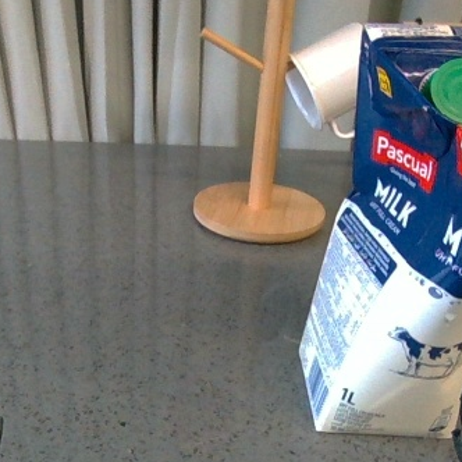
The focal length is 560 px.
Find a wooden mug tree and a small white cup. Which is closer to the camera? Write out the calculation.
Wooden mug tree: at (256, 212), depth ≈ 52.6 cm
Small white cup: at (322, 82), depth ≈ 45.2 cm
Comparison: 45.2 < 52.6
Answer: small white cup
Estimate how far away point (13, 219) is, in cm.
52.6
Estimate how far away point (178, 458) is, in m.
0.278
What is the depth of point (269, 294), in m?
0.421
